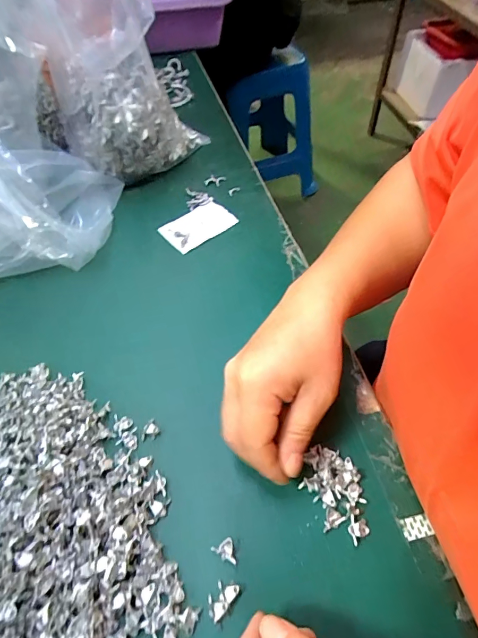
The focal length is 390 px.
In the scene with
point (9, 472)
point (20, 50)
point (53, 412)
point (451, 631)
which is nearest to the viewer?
point (451, 631)

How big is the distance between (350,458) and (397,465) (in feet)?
0.112

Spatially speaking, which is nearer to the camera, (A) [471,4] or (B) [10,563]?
(B) [10,563]

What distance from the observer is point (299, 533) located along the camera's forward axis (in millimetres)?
262

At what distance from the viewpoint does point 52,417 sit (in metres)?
0.300

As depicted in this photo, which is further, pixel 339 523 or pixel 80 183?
pixel 80 183

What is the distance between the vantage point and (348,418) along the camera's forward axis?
30.9 cm

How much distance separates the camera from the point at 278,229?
438 millimetres

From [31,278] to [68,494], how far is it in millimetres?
243

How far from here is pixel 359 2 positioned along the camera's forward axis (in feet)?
6.023

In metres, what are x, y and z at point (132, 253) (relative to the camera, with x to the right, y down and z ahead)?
(-0.117, -0.071, 0.425)

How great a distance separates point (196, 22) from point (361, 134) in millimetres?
1162

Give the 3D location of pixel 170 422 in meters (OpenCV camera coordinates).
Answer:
(-0.055, 0.084, 0.311)

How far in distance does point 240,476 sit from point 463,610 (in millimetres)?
156

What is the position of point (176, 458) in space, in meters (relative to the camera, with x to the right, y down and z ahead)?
(-0.047, 0.106, 0.295)

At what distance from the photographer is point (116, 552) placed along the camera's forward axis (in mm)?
242

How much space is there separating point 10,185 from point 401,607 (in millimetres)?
461

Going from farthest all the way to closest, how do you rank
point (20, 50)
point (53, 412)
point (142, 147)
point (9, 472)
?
point (142, 147) → point (20, 50) → point (53, 412) → point (9, 472)

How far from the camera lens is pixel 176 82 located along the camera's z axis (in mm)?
622

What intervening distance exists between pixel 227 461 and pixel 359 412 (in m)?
0.112

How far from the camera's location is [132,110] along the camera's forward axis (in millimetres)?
421

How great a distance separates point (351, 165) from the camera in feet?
5.209

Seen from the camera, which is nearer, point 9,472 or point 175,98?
point 9,472
